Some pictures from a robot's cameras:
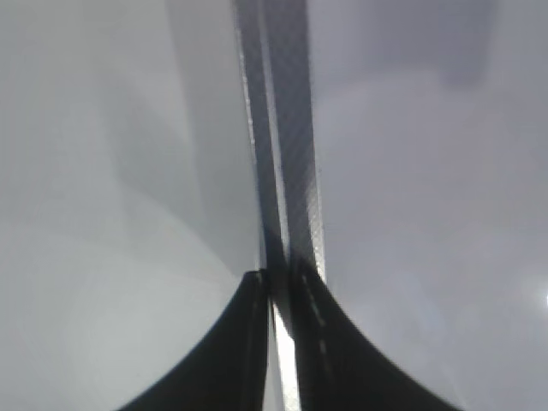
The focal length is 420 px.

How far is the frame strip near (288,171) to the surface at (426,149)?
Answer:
40 mm
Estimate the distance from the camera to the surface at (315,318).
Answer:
90 mm
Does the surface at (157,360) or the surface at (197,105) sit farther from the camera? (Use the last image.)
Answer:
The surface at (157,360)
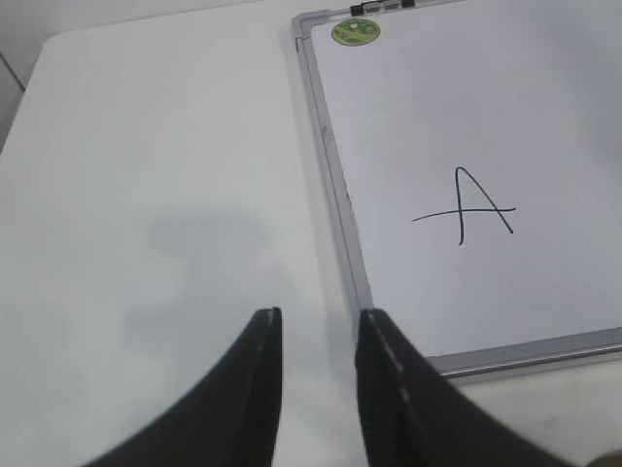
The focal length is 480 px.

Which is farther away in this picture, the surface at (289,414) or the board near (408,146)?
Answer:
The board near (408,146)
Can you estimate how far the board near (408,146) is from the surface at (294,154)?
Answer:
104 mm
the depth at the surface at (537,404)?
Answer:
295 mm
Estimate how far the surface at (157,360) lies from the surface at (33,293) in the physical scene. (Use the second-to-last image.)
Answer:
42 mm
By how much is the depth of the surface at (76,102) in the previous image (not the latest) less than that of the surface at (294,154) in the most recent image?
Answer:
337 mm
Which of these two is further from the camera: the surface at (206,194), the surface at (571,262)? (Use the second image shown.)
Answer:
The surface at (206,194)
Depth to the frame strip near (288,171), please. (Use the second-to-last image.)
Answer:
115 mm
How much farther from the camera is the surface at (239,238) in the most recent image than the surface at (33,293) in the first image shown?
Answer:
266 mm
